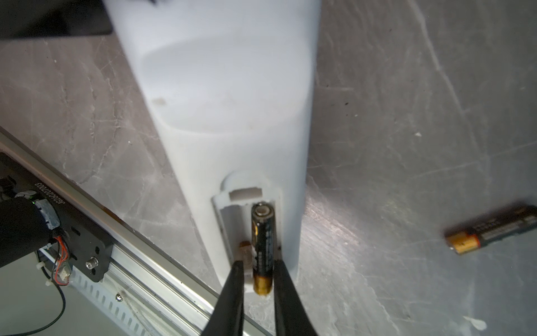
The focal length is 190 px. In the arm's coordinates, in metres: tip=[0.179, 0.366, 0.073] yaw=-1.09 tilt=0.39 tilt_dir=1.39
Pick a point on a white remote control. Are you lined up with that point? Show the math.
White remote control: pixel (221, 86)
Where the gripper would land: (260, 270)
Gap right in the image: about 0.000 m
Gap up in the image: about 0.078 m
Image right, in the arm's axes = (cos(yaw), sin(yaw)) = (cos(-1.09), sin(-1.09)) = (0.462, -0.887)
Image up, in the arm's axes = (-sin(yaw), cos(yaw)) = (0.887, 0.462)
Move = gap right * image right + gap up * image up = 0.000 * (0.462, -0.887) + 0.078 * (0.887, 0.462) = (0.069, 0.036) m
New position = tip + move = (0.179, 0.366) + (0.069, 0.036) = (0.248, 0.402) m
Length of the move = sqrt(0.069^2 + 0.036^2) = 0.078 m
Lined up (within 0.02 m)? 0.078 >= 0.02, so no
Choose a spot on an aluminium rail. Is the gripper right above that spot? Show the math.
Aluminium rail: pixel (140, 261)
Where the gripper would land: (260, 270)
Gap right in the image: about -0.167 m
Gap up in the image: about -0.084 m (measured in the arm's xy plane; from this camera angle, the point appears above the landing spot)
Image right, in the arm's axes = (cos(yaw), sin(yaw)) = (cos(-1.09), sin(-1.09)) = (0.462, -0.887)
Image up, in the arm's axes = (-sin(yaw), cos(yaw)) = (0.887, 0.462)
Move = gap right * image right + gap up * image up = -0.167 * (0.462, -0.887) + (-0.084) * (0.887, 0.462) = (-0.152, 0.109) m
New position = tip + move = (0.179, 0.366) + (-0.152, 0.109) = (0.027, 0.475) m
Length of the move = sqrt((-0.152)^2 + 0.109^2) = 0.187 m
Lined up (within 0.02 m)? 0.187 >= 0.02, so no
